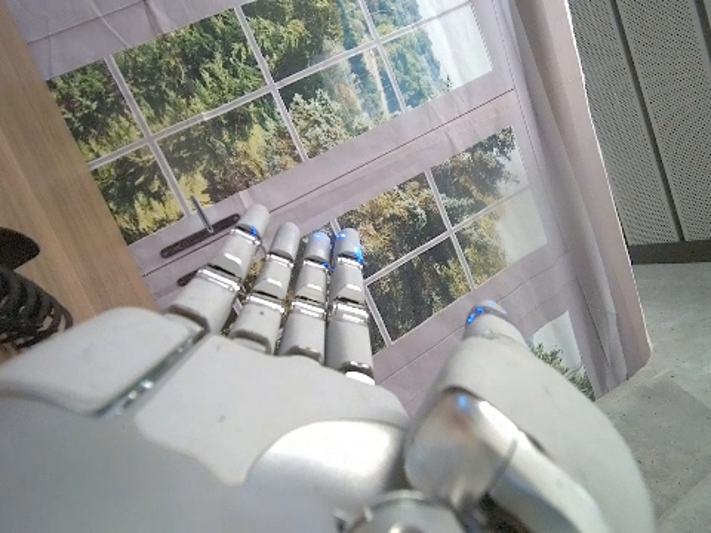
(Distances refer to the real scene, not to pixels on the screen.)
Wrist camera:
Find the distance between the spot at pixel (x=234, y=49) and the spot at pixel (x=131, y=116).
about 0.179 meters

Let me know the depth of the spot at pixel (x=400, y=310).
about 0.600 meters

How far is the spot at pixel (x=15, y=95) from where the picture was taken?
about 0.368 meters

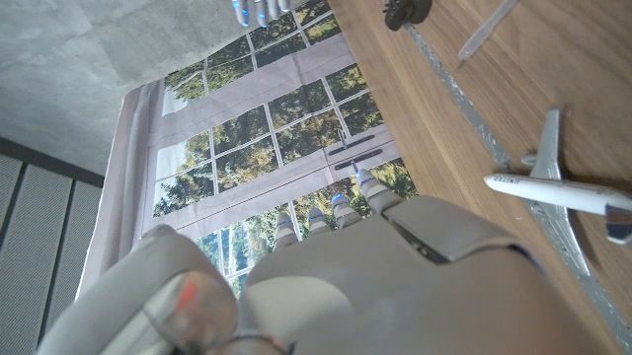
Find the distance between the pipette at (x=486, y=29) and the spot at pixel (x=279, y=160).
about 0.484 meters

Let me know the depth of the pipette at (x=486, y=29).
about 0.204 meters

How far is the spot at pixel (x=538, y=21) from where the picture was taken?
about 0.161 meters

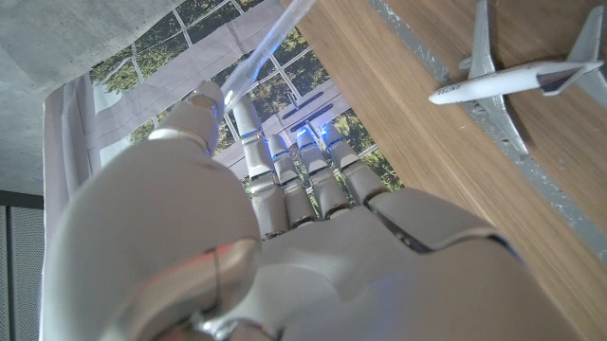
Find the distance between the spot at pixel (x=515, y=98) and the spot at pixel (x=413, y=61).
about 0.120 meters

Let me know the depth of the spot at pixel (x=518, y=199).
about 0.224 meters

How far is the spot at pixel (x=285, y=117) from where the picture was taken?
about 0.564 meters

